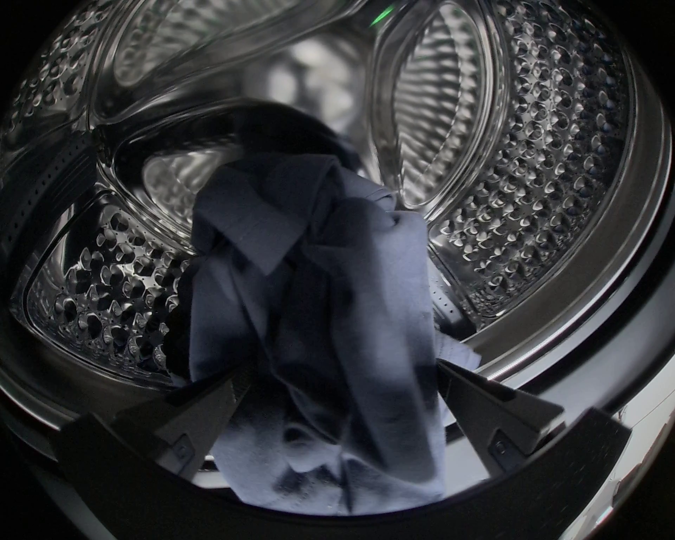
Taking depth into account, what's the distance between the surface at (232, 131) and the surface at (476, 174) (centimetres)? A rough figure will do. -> 32cm
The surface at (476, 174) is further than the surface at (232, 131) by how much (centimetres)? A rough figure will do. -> 8cm
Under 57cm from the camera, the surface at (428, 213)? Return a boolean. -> True
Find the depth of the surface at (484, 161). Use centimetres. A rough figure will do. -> 20cm
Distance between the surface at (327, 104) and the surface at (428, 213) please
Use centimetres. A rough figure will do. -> 23cm
